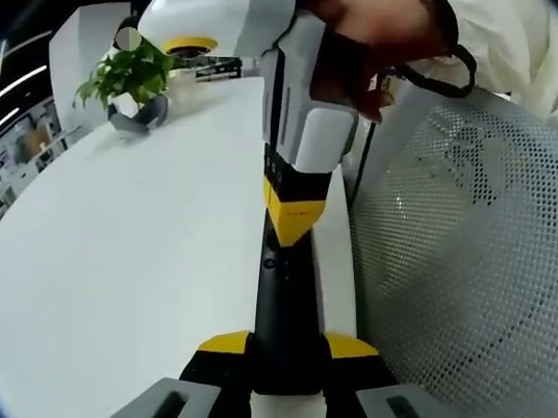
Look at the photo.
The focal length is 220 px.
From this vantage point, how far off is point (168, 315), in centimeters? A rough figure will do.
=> Maybe 13 centimeters.
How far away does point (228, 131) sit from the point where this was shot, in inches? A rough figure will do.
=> Estimated at 16 inches.
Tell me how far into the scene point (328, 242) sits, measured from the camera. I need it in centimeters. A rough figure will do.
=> Close to 18 centimeters.
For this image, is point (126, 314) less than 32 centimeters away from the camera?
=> Yes.
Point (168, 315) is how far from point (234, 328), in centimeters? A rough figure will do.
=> Just about 5 centimeters.
